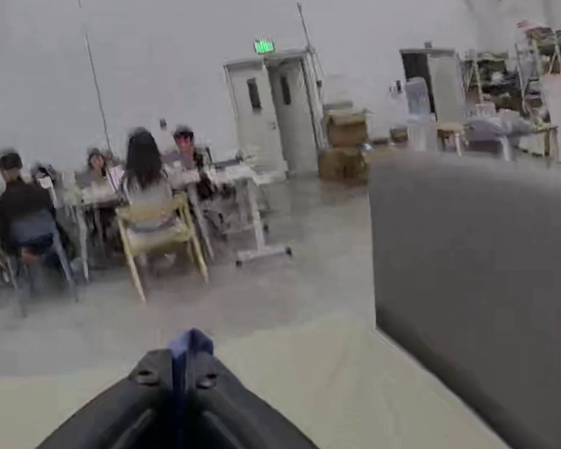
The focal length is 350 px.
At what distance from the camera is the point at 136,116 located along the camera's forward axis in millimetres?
4990

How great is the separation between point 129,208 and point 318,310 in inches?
57.00

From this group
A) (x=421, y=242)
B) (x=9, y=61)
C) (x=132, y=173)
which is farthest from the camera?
(x=9, y=61)

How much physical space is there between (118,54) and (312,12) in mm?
3519

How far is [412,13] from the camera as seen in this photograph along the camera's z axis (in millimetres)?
6557

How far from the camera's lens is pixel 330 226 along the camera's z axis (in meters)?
3.686

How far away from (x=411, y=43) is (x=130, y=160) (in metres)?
6.792

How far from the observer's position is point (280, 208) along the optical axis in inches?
186.13

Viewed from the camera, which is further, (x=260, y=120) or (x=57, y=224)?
(x=260, y=120)

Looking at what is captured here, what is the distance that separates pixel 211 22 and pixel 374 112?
3.449 meters

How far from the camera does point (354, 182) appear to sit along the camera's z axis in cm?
553.0

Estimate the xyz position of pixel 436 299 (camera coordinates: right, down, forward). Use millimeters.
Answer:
(378, 173, 799)

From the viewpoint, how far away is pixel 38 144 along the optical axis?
446.5 centimetres

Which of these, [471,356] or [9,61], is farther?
[9,61]

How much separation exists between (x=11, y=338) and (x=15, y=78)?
4.414m

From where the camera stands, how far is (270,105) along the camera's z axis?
590.5 centimetres

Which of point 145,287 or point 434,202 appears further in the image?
point 145,287

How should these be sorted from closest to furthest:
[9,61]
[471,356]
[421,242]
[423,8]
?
[471,356] < [421,242] < [9,61] < [423,8]

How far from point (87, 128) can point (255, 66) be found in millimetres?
2968

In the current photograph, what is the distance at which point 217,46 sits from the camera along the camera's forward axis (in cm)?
523.1

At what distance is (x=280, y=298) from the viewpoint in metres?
2.326

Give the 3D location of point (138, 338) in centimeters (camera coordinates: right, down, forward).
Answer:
(-82.9, 70.6, 195.3)

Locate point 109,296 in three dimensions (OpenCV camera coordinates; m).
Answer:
(-1.341, 0.599, 2.554)
